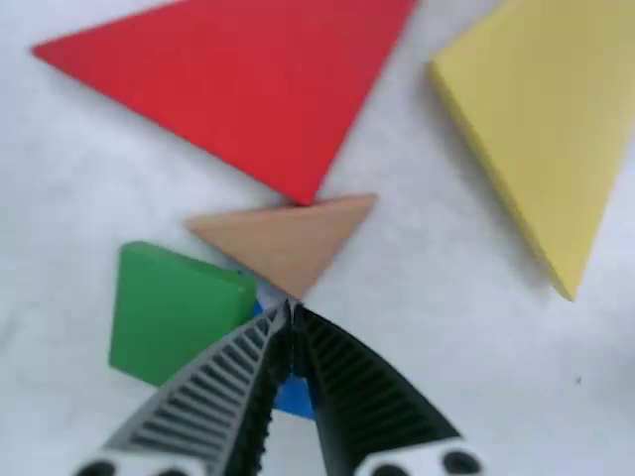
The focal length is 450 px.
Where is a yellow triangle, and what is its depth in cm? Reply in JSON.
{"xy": [541, 129], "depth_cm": 10.7}
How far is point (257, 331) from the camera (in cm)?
10.9
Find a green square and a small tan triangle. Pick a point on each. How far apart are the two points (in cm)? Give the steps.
Green square: pixel (172, 309), depth ~ 11.9 cm
Small tan triangle: pixel (282, 241), depth ~ 11.5 cm
Difference in the image plane ~ 3.4 cm
Depth difference = 11.9 - 11.5 = 0.4 cm
Straight-line distance = sqrt(difference in the image plane**2 + depth difference**2) = sqrt(3.4**2 + 0.4**2) = 3.4 cm
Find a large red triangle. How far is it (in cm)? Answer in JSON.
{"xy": [248, 89], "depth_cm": 10.7}
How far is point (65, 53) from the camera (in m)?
0.106
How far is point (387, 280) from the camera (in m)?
0.128
